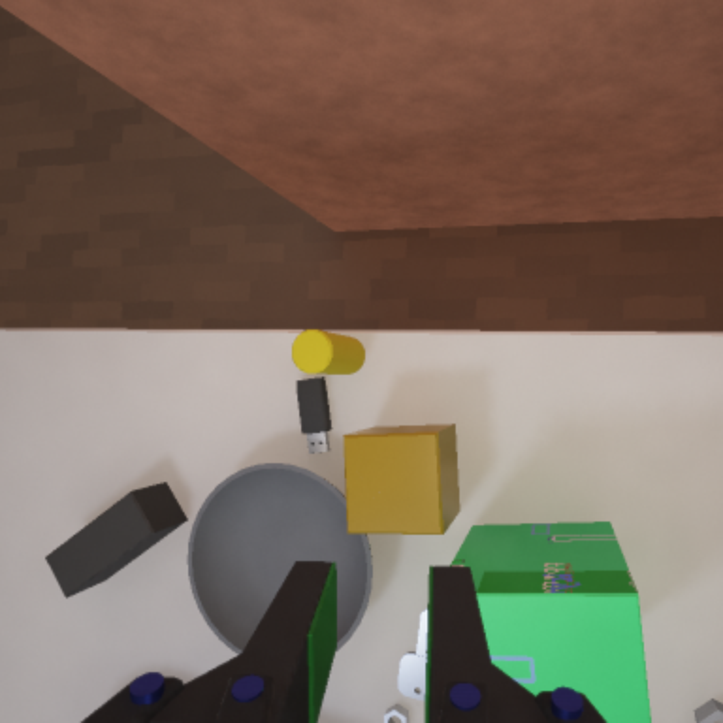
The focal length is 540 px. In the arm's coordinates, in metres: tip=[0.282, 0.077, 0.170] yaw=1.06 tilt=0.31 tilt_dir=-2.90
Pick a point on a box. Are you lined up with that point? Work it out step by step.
Box: pixel (562, 610)
Spot straight below the gripper: (485, 469)
Error right in the image: about 0.041 m
Error up in the image: about -0.032 m
Image right, in the arm's axes = (cos(yaw), sin(yaw)) = (cos(1.06), sin(1.06)) = (0.489, 0.872)
Image up, in the arm's axes = (-sin(yaw), cos(yaw)) = (-0.872, 0.489)
Move = error right * image right + error up * image up = 0.041 * (0.489, 0.872) + (-0.032) * (-0.872, 0.489) = (0.048, 0.020) m
New position = tip + move = (0.282, 0.077) + (0.048, 0.020) = (0.330, 0.097) m
Length of the move = sqrt(0.048^2 + 0.020^2) = 0.052 m
Lined up (within 0.02 m)? 0.052 >= 0.02, so no
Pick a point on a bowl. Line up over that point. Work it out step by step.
Bowl: pixel (264, 546)
Spot straight below the gripper: (485, 469)
Error right in the image: about -0.133 m
Error up in the image: about -0.055 m
Image right, in the arm's axes = (cos(yaw), sin(yaw)) = (cos(1.06), sin(1.06)) = (0.489, 0.872)
Image up, in the arm's axes = (-sin(yaw), cos(yaw)) = (-0.872, 0.489)
Move = error right * image right + error up * image up = -0.133 * (0.489, 0.872) + (-0.055) * (-0.872, 0.489) = (-0.017, -0.143) m
New position = tip + move = (0.282, 0.077) + (-0.017, -0.143) = (0.265, -0.066) m
Length of the move = sqrt((-0.017)^2 + (-0.143)^2) = 0.144 m
Already lined up (within 0.02 m)? 0.144 >= 0.02, so no
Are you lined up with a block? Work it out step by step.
Block: pixel (401, 479)
Spot straight below the gripper: (485, 469)
Error right in the image: about -0.035 m
Error up in the image: about 0.001 m
Image right, in the arm's axes = (cos(yaw), sin(yaw)) = (cos(1.06), sin(1.06)) = (0.489, 0.872)
Image up, in the arm's axes = (-sin(yaw), cos(yaw)) = (-0.872, 0.489)
Move = error right * image right + error up * image up = -0.035 * (0.489, 0.872) + 0.001 * (-0.872, 0.489) = (-0.018, -0.030) m
New position = tip + move = (0.282, 0.077) + (-0.018, -0.030) = (0.264, 0.047) m
Length of the move = sqrt((-0.018)^2 + (-0.030)^2) = 0.035 m
Lined up (within 0.02 m)? 0.035 >= 0.02, so no
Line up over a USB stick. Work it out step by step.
USB stick: pixel (315, 413)
Spot straight below the gripper: (485, 469)
Error right in the image: about -0.101 m
Error up in the image: about 0.027 m
Image right, in the arm's axes = (cos(yaw), sin(yaw)) = (cos(1.06), sin(1.06)) = (0.489, 0.872)
Image up, in the arm's axes = (-sin(yaw), cos(yaw)) = (-0.872, 0.489)
Move = error right * image right + error up * image up = -0.101 * (0.489, 0.872) + 0.027 * (-0.872, 0.489) = (-0.073, -0.075) m
New position = tip + move = (0.282, 0.077) + (-0.073, -0.075) = (0.209, 0.002) m
Length of the move = sqrt((-0.073)^2 + (-0.075)^2) = 0.105 m
Already lined up (within 0.02 m)? 0.105 >= 0.02, so no
